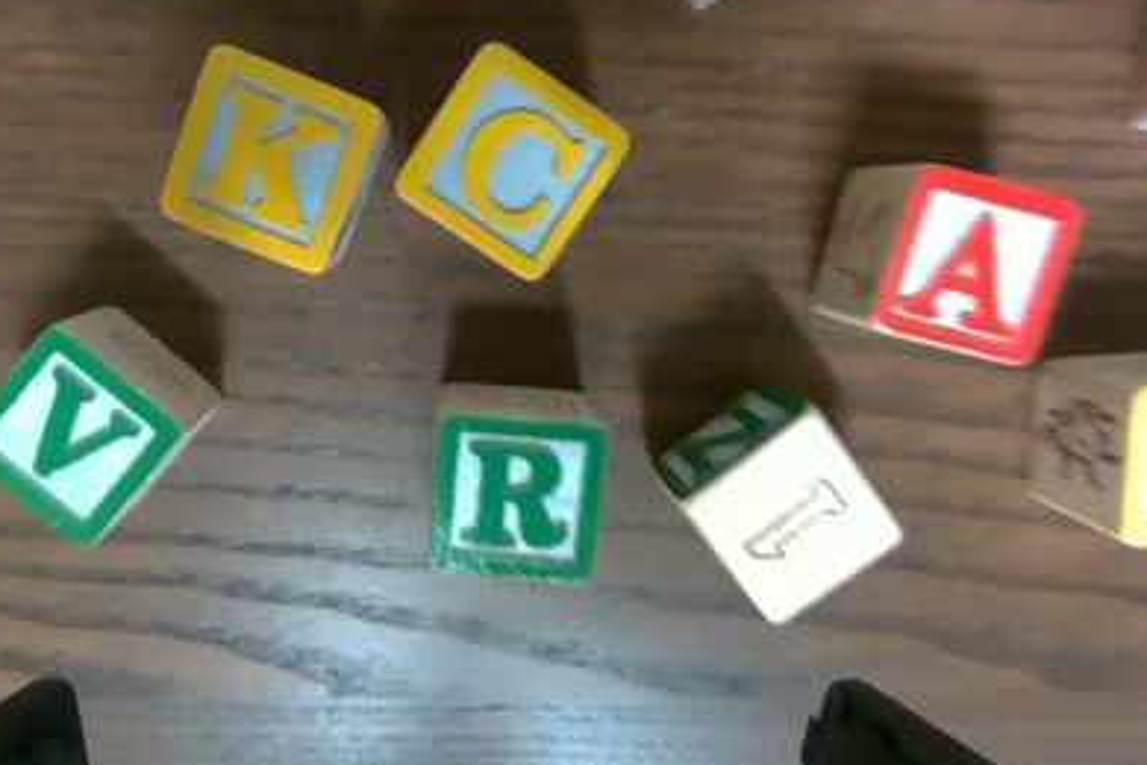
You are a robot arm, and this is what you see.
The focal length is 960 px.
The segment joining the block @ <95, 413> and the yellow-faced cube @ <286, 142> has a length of 6cm.
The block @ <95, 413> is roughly 3cm across.
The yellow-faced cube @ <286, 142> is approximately 3cm in width.
